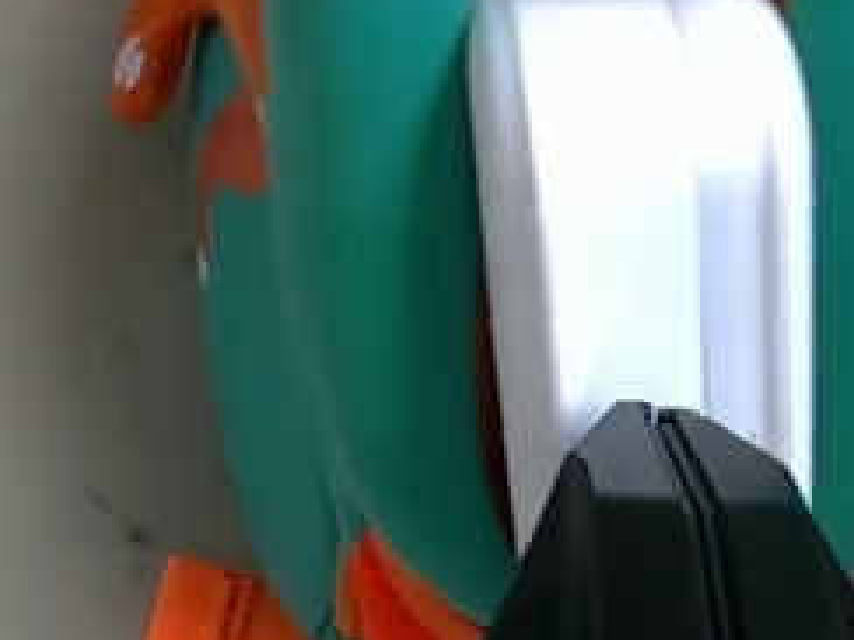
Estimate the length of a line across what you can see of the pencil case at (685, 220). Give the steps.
True size ≈ 3.2 cm
Endpoints: (486, 238), (810, 209)
Size in the image = √((810 − 486)² + (238 − 209)²) = 325 px
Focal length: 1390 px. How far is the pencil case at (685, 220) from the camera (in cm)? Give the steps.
Distance from the camera = focal length × true size ÷ size in the image = 1390 × 3.2 ÷ 325 = 13.7 cm
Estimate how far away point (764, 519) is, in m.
0.105
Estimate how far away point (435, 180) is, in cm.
14.0
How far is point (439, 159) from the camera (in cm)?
13.9
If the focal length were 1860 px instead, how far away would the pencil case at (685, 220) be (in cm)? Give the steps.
Distance from the camera = focal length × true size ÷ size in the image = 1860 × 3.2 ÷ 325 = 18.3 cm
